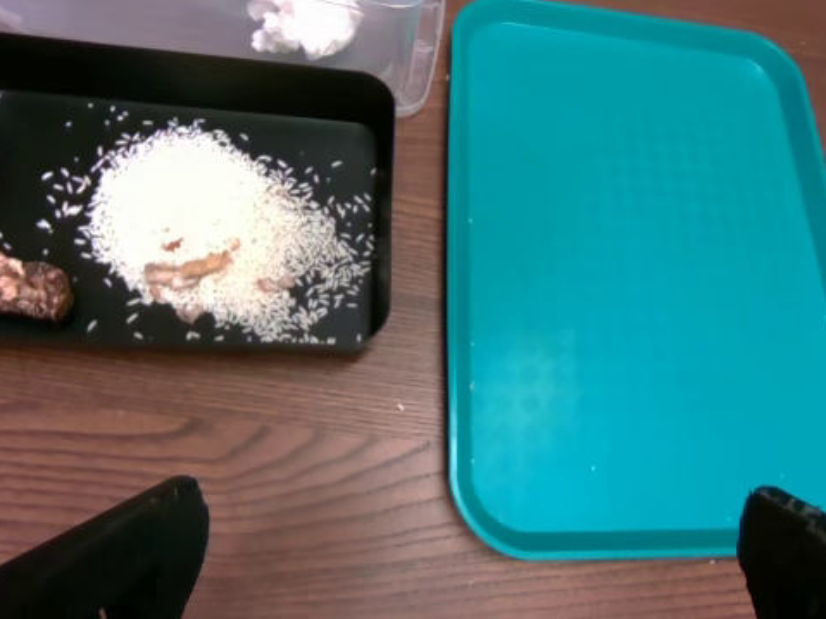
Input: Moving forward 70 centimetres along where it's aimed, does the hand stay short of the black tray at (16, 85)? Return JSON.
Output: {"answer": false}
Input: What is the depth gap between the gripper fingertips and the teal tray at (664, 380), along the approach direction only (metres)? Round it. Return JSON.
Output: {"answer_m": 0.25}
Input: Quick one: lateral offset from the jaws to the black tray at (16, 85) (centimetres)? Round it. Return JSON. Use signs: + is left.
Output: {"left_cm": 29}
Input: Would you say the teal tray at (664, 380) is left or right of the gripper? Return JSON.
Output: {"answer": "right"}
